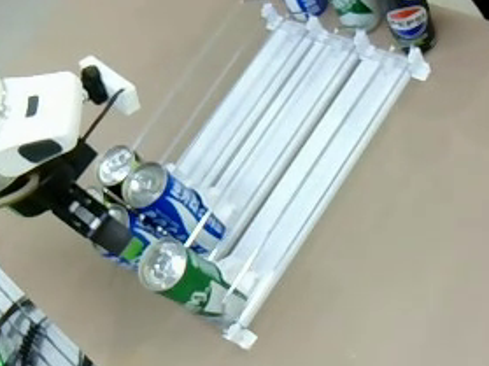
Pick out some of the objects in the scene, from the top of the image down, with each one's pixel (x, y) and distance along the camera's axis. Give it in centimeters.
white can rack: [283, 139]; 74.7 cm
blue soda can: [151, 191]; 61.9 cm
blue soda can: [142, 235]; 60.5 cm
green soda can: [167, 268]; 57.4 cm

